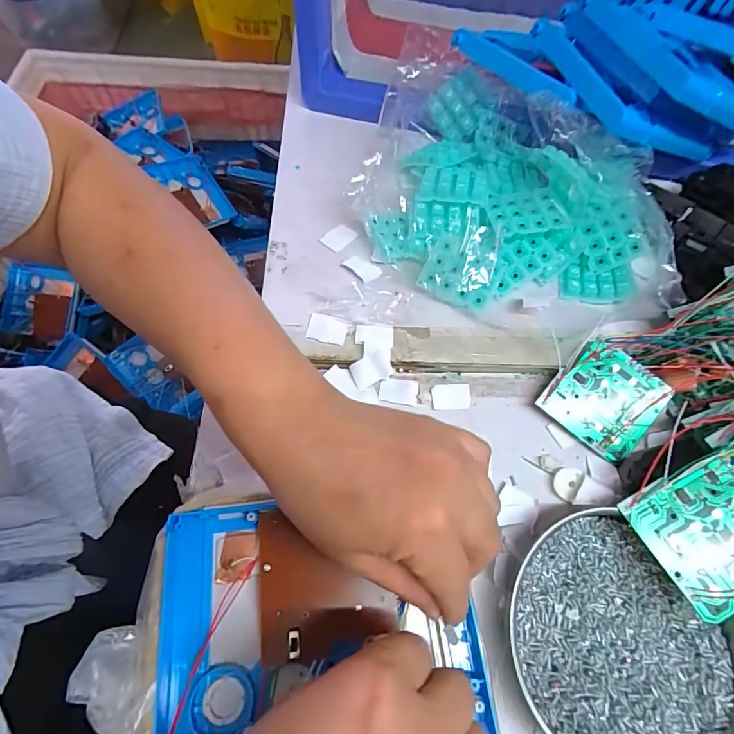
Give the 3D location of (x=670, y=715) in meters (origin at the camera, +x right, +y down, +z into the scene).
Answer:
(0.169, 0.194, 0.238)

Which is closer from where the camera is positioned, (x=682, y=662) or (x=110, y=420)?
(x=682, y=662)

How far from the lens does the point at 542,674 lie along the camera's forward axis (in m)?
0.25

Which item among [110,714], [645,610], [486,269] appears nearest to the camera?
[110,714]

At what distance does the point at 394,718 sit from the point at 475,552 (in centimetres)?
7.6

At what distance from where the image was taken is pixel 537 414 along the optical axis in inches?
12.70

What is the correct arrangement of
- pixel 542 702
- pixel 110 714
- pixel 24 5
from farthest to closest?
1. pixel 24 5
2. pixel 542 702
3. pixel 110 714

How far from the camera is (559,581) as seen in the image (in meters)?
0.27

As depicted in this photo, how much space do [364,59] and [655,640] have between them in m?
0.56

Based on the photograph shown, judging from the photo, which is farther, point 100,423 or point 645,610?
point 100,423

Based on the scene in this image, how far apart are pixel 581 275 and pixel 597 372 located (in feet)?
0.30

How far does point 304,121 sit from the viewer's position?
0.46 metres

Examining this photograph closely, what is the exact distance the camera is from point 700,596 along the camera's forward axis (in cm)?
24.1

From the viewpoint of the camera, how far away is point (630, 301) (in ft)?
1.14

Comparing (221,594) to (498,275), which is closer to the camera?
(221,594)

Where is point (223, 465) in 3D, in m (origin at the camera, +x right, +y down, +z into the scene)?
(-0.100, 0.068, 0.297)

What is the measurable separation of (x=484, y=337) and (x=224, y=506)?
0.22 m

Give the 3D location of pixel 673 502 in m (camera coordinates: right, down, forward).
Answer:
(0.185, 0.082, 0.258)

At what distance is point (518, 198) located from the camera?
365mm

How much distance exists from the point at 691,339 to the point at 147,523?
42.2 cm

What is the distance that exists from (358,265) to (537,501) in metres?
0.23

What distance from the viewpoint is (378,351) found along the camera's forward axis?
0.32 metres

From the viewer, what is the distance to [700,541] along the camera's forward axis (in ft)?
0.82
